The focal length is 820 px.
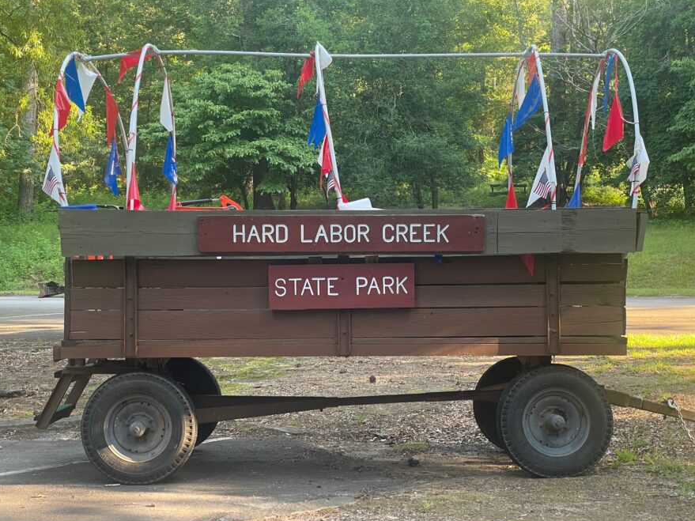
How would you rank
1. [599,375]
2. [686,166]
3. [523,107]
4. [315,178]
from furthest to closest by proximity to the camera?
[686,166], [315,178], [599,375], [523,107]

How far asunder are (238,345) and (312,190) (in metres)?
25.9

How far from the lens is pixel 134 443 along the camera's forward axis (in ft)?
17.2

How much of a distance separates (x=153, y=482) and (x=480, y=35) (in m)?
38.3

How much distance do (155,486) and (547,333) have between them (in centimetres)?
269

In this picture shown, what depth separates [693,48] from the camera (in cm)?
3491

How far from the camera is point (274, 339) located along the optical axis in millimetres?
5202

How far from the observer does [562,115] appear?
34651mm

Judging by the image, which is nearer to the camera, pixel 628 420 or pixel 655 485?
pixel 655 485

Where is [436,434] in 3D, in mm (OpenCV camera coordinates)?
(749, 1457, 6856)

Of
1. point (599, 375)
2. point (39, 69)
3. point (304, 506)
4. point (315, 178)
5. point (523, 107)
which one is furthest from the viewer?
point (315, 178)

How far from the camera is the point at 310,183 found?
2994 centimetres

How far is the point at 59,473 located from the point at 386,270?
2703mm

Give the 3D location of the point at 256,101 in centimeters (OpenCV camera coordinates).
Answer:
(-304, -532, 2721)

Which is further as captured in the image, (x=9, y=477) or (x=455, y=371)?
(x=455, y=371)

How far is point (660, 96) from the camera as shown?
3627 cm

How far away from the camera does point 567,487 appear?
498cm

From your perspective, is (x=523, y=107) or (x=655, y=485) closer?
(x=655, y=485)

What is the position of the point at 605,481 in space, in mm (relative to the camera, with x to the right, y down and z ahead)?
(1610, 1383, 5123)

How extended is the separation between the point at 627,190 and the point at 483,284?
3029cm

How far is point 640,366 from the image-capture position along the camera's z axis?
926cm

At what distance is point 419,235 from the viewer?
16.5 ft

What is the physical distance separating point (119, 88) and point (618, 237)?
35254mm
